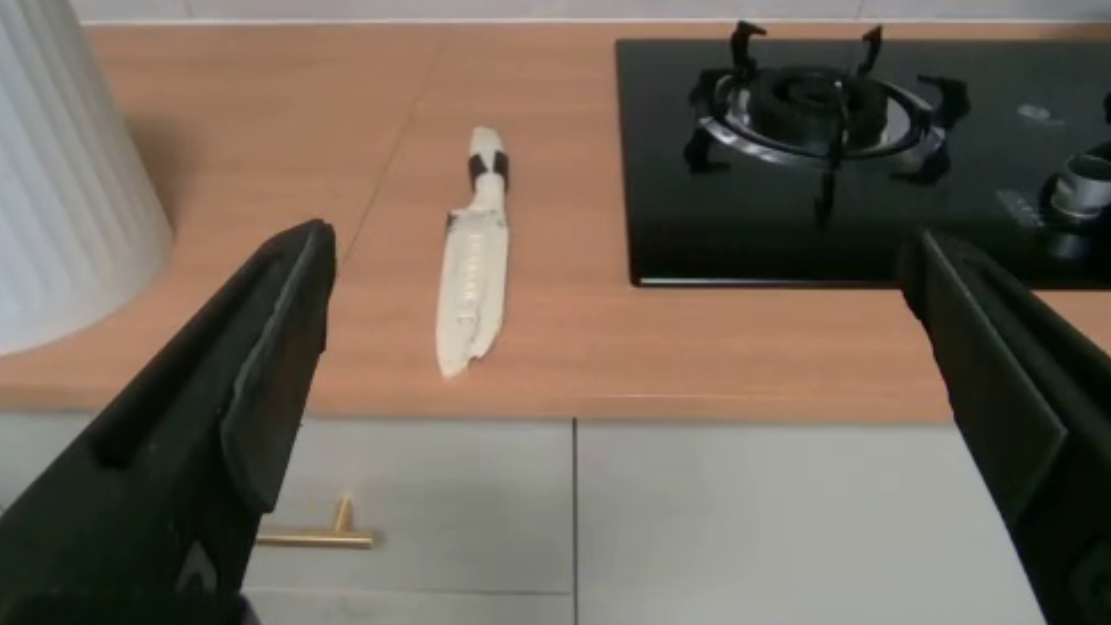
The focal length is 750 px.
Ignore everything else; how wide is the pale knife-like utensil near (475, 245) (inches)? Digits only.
1.6

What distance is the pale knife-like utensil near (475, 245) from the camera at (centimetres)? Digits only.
48.5

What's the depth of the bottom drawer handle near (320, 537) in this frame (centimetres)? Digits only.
53.3

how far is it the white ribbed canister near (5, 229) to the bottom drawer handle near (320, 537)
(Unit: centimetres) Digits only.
28.2

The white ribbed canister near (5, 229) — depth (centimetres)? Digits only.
40.8

